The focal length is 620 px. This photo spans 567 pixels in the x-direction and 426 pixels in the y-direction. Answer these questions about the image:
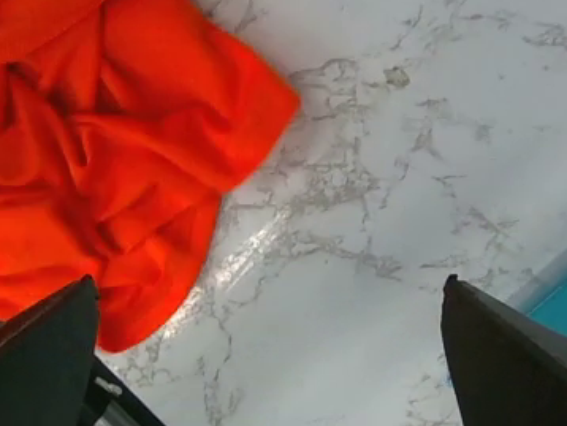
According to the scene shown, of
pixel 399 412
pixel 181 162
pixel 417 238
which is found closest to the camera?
pixel 181 162

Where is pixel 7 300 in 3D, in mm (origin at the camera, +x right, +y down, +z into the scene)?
(-139, 44, 309)

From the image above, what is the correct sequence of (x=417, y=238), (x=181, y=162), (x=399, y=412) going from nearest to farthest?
(x=181, y=162)
(x=417, y=238)
(x=399, y=412)

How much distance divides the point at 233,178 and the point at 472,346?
18.0cm

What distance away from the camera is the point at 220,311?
34.1 centimetres

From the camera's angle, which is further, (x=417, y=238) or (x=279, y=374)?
(x=279, y=374)

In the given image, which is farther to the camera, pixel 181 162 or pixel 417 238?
pixel 417 238

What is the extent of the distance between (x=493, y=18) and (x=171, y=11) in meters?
0.152

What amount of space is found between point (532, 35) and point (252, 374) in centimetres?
22.8

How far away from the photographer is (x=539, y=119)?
0.987 ft

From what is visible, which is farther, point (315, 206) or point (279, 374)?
point (279, 374)

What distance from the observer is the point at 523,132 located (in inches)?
11.93

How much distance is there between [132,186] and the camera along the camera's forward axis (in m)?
0.312

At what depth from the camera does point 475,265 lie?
1.052 ft

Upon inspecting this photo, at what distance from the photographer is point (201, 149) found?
0.290m

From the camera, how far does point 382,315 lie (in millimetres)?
332

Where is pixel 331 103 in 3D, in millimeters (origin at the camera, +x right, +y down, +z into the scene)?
(24, -54, 309)

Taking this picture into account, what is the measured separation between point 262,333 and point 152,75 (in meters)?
0.149

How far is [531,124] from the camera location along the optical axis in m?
0.302

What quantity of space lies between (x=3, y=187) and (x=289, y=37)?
6.17 inches

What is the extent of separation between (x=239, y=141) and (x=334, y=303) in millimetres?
105

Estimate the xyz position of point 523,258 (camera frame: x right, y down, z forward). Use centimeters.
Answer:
(12.2, 2.3, 31.7)

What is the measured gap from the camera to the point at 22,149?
299 mm
